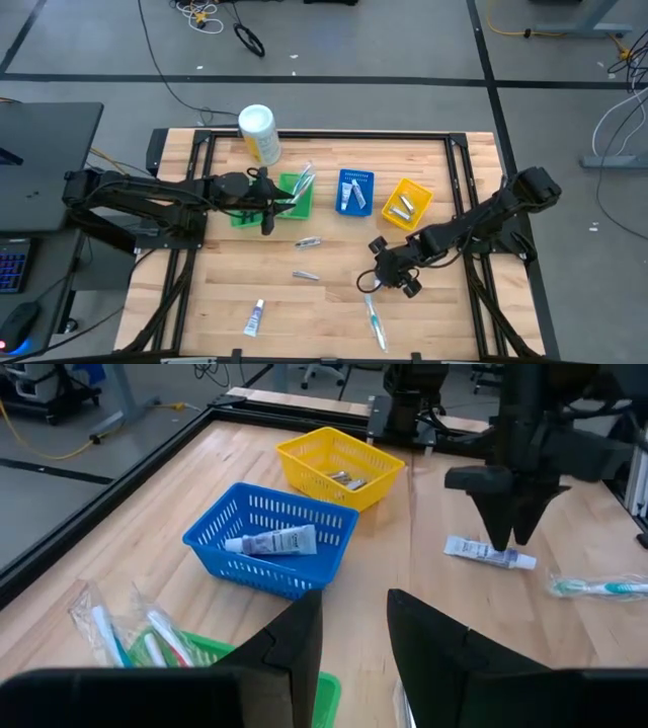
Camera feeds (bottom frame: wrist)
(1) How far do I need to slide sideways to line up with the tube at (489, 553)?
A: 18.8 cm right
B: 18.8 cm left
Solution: A
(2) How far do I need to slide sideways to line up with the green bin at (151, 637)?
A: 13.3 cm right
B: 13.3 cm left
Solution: B
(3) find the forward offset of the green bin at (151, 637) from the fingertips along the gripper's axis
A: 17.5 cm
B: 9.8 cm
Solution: B
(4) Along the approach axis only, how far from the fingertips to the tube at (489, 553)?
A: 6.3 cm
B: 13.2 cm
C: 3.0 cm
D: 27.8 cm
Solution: D
